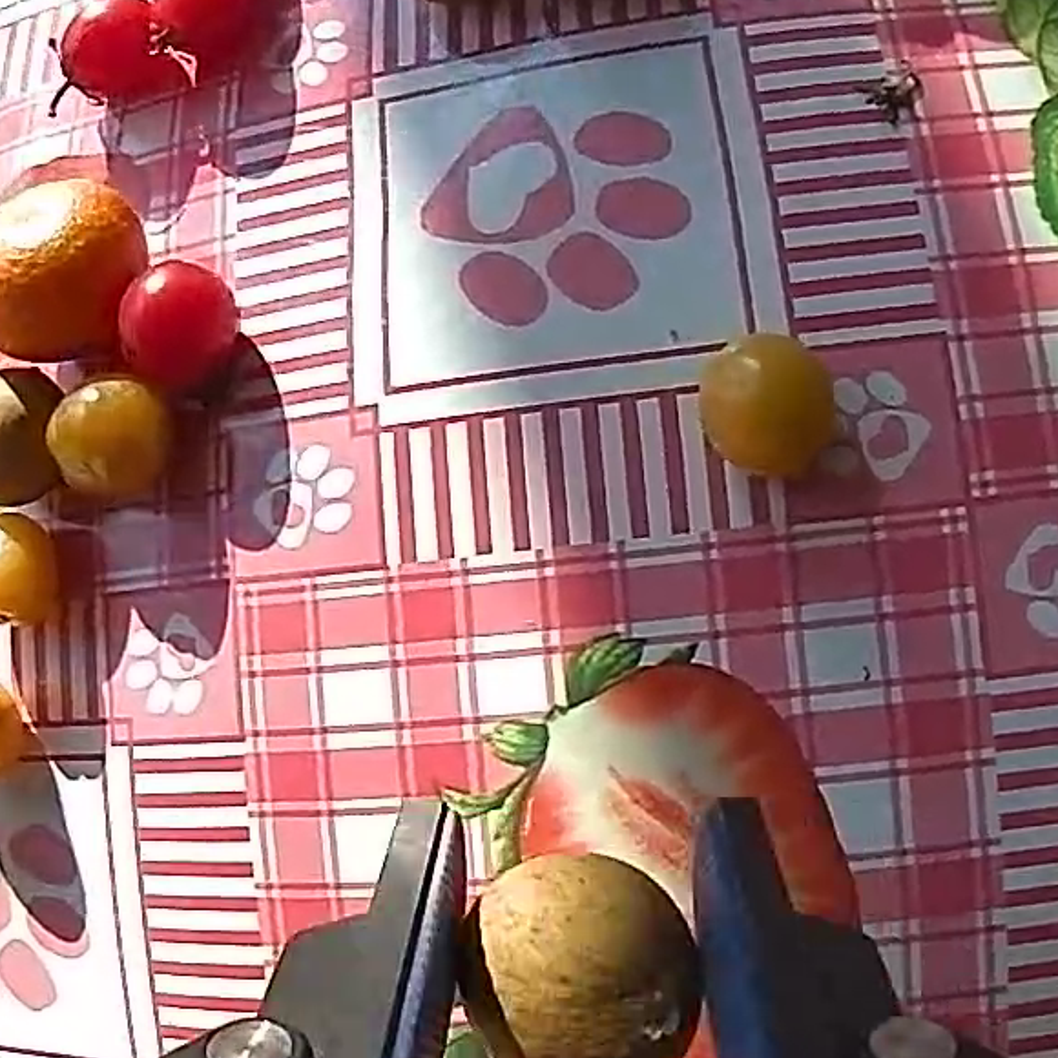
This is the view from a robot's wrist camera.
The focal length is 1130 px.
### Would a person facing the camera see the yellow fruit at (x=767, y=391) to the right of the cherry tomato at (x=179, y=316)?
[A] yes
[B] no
B

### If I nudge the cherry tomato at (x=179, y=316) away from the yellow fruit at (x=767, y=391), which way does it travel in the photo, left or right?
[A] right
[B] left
B

